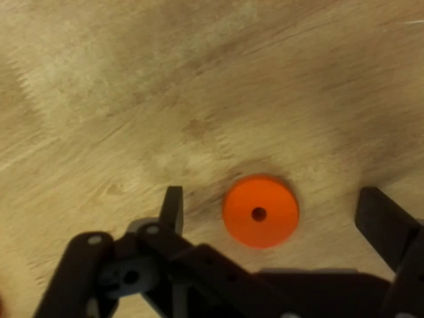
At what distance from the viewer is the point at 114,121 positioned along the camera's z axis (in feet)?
0.543

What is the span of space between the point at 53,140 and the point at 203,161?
8.0 centimetres

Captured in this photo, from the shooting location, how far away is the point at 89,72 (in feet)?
0.531

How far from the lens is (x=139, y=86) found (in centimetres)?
16.1

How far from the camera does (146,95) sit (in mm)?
162

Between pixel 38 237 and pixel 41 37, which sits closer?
pixel 41 37

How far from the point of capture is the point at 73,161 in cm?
17.2

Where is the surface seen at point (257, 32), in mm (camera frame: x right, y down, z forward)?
(21, -59, 151)

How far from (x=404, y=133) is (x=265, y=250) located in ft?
0.289

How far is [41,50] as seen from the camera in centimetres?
16.2

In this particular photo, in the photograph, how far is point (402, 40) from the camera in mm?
146

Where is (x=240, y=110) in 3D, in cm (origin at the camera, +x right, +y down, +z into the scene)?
(1.4, -2.4, 15.9)

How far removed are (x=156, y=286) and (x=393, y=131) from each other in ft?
0.415

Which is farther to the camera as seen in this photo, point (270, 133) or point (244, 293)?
point (270, 133)

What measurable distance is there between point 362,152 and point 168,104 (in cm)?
9.7

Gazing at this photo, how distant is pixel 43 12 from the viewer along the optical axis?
159 mm
